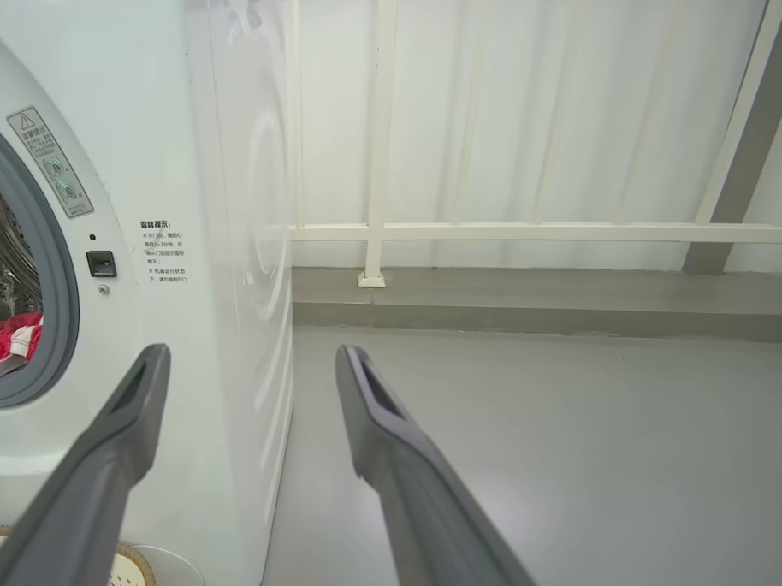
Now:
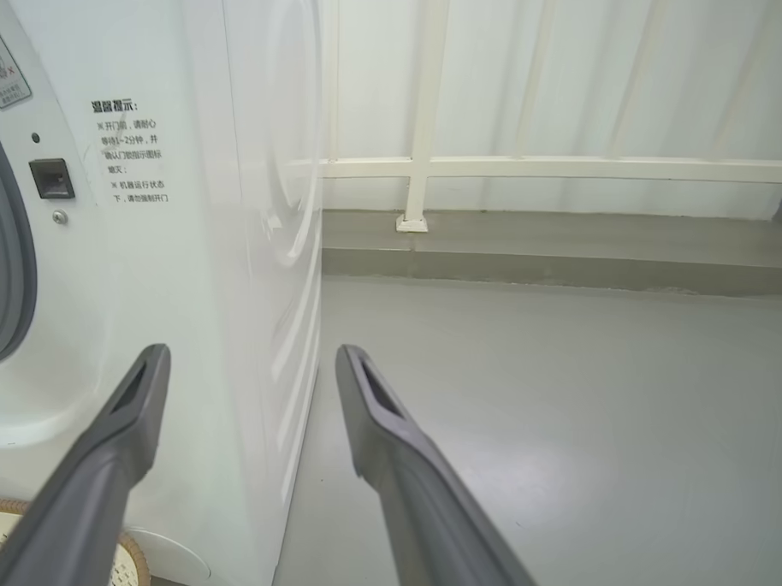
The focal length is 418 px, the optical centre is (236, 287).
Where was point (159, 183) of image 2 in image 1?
[181, 270]
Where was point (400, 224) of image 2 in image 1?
[361, 280]
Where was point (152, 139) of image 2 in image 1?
[179, 244]
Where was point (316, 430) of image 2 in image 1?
[292, 465]
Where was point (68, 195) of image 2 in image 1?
[112, 275]
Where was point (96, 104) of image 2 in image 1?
[143, 223]
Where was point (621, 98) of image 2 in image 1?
[540, 174]
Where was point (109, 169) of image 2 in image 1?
[148, 261]
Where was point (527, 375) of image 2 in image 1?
[473, 412]
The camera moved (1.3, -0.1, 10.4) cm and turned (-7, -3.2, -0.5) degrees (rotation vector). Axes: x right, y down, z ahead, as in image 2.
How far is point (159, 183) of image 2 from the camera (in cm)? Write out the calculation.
Match in image 1: (181, 270)
Lens distortion: small
Without the rotation = (181, 270) rotated by (7, 3.2, 0.5) degrees = (204, 218)
Disparity in x = 204 − 159 = 45 px
Pixels from centre = 204 − 236 = -32 px
Depth = (focal length × move right − pixels from centre × move ahead) ÷ disparity = (418 × 1.3 − (-32) × 10.4) ÷ 45 = (543.4 − (-332.8)) ÷ 45 = 876.2 ÷ 45 = 19.5 cm
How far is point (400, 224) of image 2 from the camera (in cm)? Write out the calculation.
Match in image 1: (361, 280)
Lens distortion: small
Without the rotation = (361, 280) rotated by (7, 3.2, 0.5) degrees = (389, 229)
Disparity in x = 389 − 400 = -11 px
Pixels from centre = 389 − 236 = 153 px
Depth = (focal length × move right − pixels from centre × move ahead) ÷ disparity = (418 × 1.3 − 153 × 10.4) ÷ (-11) = (543.4 − 1591.2) ÷ (-11) = -1047.8 ÷ (-11) = 95.3 cm
